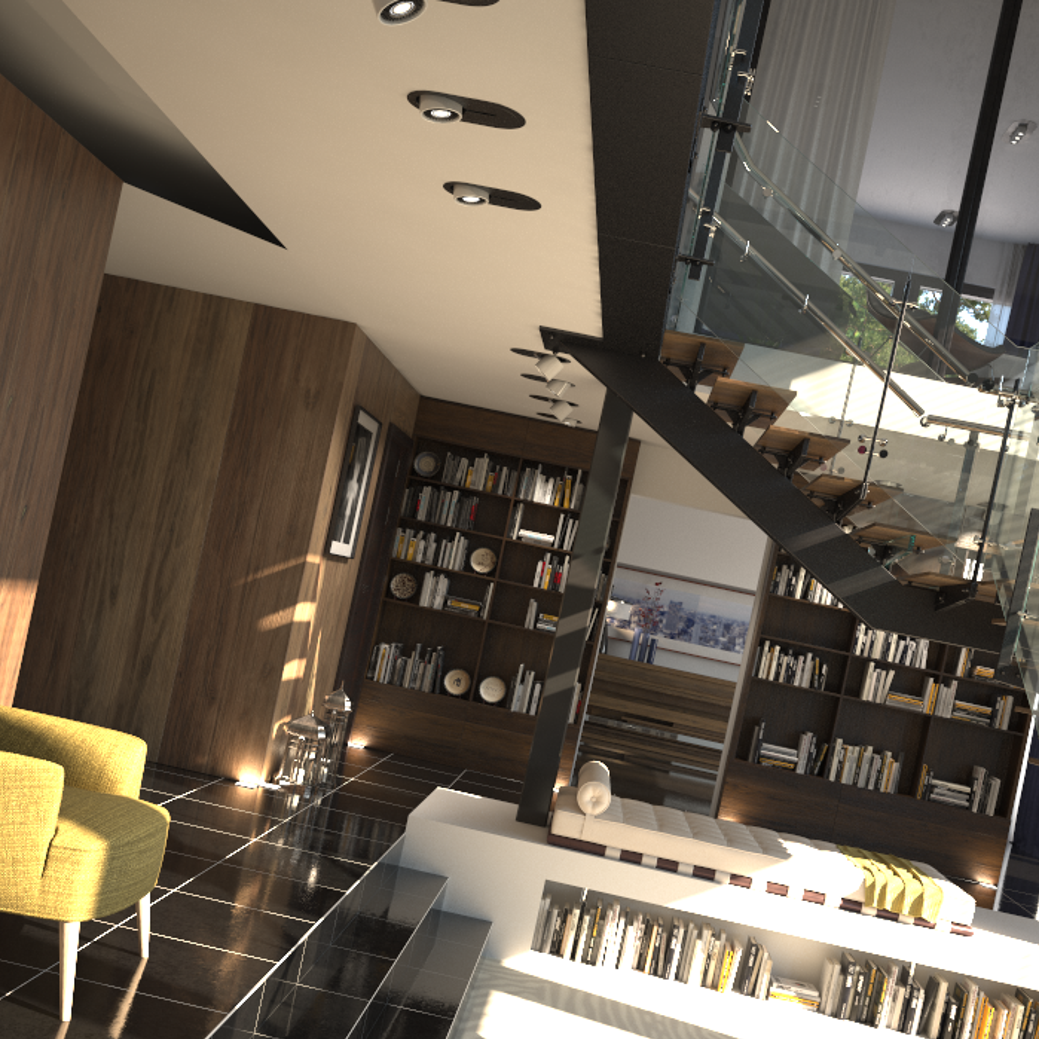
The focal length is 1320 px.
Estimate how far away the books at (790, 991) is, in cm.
711.3
